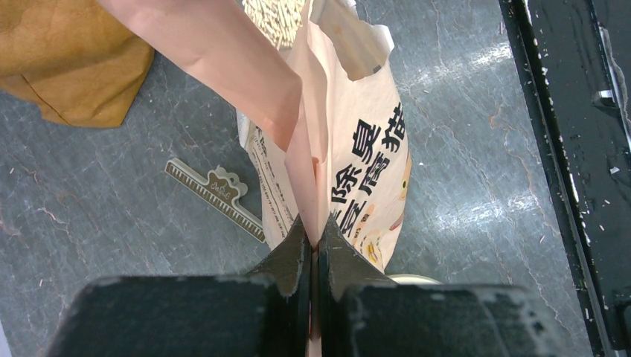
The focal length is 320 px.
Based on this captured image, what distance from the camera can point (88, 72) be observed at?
0.33 m

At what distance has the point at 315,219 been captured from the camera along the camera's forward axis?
11.3cm

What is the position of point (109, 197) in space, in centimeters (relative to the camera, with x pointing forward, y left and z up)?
(39.9, 26.3, -2.3)

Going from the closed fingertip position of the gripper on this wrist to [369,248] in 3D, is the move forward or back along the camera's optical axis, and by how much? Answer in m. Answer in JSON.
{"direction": "forward", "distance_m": 0.105}

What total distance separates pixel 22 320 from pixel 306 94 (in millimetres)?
536

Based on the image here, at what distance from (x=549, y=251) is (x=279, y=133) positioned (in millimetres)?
365

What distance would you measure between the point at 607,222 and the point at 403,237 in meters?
0.21

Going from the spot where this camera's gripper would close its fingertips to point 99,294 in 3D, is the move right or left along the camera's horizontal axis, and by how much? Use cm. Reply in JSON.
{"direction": "left", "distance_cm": 2.1}

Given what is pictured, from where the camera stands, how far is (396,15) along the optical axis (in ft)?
1.16

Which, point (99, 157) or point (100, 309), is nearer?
point (100, 309)

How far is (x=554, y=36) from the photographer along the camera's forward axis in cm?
33.6

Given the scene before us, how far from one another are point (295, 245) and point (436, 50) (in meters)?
0.33

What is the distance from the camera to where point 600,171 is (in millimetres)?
338

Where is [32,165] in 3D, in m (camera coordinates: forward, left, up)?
(0.407, 0.369, 0.018)

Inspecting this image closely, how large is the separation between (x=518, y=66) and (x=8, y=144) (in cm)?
62.2

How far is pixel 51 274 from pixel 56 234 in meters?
0.05

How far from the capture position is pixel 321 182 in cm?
11.6

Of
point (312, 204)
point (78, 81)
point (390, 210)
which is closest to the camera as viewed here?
point (312, 204)

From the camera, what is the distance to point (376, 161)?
7.54 inches

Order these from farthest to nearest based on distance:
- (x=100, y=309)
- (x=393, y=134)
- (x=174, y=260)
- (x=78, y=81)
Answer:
(x=174, y=260)
(x=78, y=81)
(x=393, y=134)
(x=100, y=309)

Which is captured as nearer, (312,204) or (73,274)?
(312,204)

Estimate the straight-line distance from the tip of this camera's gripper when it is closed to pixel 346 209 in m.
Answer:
0.05

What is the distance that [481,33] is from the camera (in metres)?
0.34

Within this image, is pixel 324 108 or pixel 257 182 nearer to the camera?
pixel 324 108

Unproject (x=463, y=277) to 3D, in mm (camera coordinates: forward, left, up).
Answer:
(361, -161, -111)

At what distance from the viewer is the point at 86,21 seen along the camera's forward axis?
0.27 metres

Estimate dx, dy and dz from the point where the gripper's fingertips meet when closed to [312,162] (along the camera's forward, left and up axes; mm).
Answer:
(-38, 1, 24)
